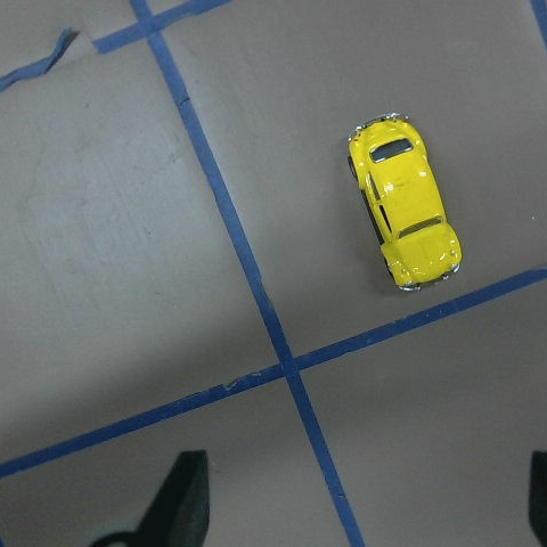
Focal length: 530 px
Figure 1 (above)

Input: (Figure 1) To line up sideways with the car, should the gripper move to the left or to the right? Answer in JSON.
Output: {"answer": "right"}
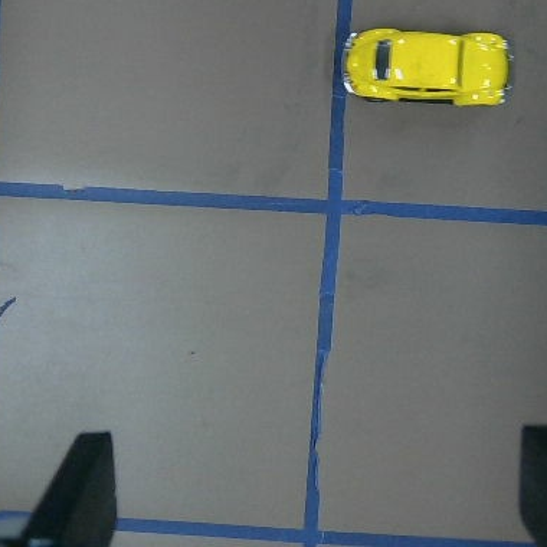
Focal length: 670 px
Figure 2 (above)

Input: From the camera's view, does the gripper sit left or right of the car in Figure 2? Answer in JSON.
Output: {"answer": "left"}
